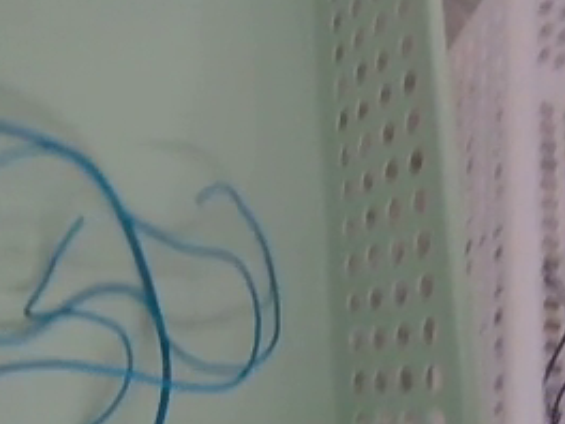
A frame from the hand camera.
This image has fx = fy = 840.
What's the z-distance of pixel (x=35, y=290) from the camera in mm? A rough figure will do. 295 mm
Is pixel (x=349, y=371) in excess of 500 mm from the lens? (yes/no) no
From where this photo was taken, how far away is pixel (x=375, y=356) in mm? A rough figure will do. 309 mm
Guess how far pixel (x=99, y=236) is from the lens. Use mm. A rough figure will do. 308 mm
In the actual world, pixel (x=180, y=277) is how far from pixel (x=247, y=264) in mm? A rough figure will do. 28 mm
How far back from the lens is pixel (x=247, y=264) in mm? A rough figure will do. 330 mm
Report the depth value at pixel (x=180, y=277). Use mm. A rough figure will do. 317 mm
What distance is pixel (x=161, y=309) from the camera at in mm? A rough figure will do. 312 mm
